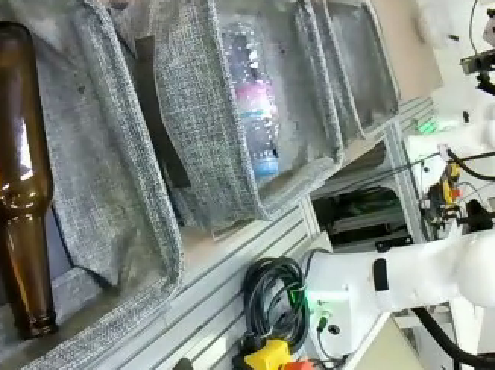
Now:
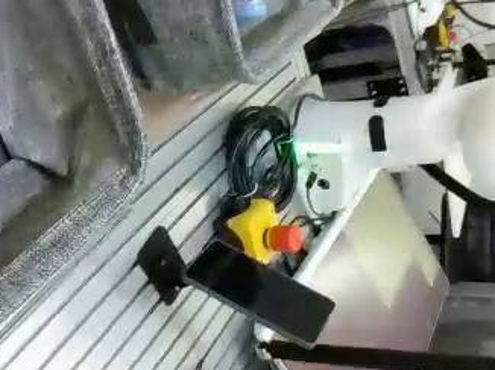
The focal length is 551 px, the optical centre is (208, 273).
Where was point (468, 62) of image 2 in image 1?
[473, 218]
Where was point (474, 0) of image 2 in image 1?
[475, 155]
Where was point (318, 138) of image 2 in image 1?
[327, 287]
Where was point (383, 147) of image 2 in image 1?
[385, 287]
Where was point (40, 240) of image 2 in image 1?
[100, 320]
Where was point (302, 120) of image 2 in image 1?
[313, 271]
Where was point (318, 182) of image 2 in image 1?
[328, 327]
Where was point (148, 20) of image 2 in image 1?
[184, 168]
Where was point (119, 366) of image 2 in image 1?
out of view
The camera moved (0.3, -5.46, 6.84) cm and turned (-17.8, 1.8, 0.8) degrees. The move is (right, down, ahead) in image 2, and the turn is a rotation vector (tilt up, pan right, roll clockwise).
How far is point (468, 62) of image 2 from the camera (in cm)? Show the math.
In image 1: (473, 218)
Lens distortion: too large to triangulate
Depth ≈ 209.8 cm
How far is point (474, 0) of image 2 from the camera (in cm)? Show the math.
In image 1: (475, 155)
Lens distortion: too large to triangulate
Depth ≈ 168.1 cm
